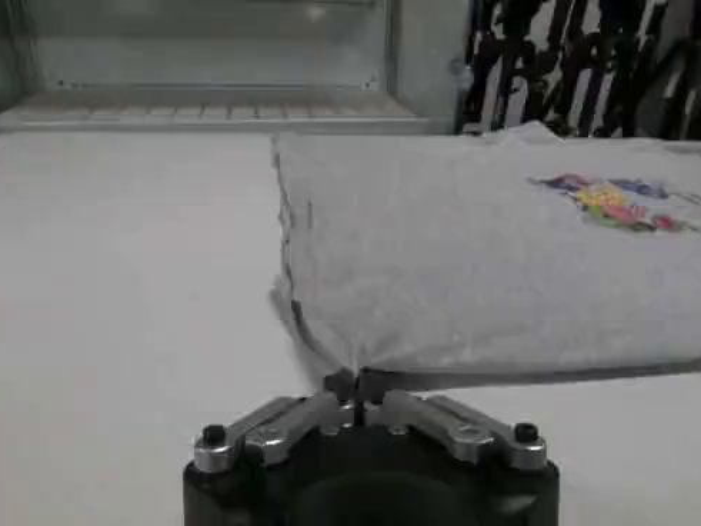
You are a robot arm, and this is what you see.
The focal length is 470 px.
> Please report the distance between the lens and the spot at (573, 505). No need to be exact. Reply in plain English.
The camera sees the spot at (573, 505) at a depth of 0.19 m.
> Is the spot at (110, 200) or is the spot at (517, 29) the farther one from the camera? Reply in plain English.
Between the spot at (110, 200) and the spot at (517, 29), the one lying at greater depth is the spot at (517, 29).
> quick check: the spot at (563, 308) or the spot at (674, 466) closer to cam? Reply in plain English.
Of the spot at (563, 308) and the spot at (674, 466), the lower depth value goes to the spot at (674, 466).
> If I'm looking through this camera, how far away is the spot at (182, 358)? No need to be exact. Reply in plain English.
The spot at (182, 358) sits 0.25 m from the camera.
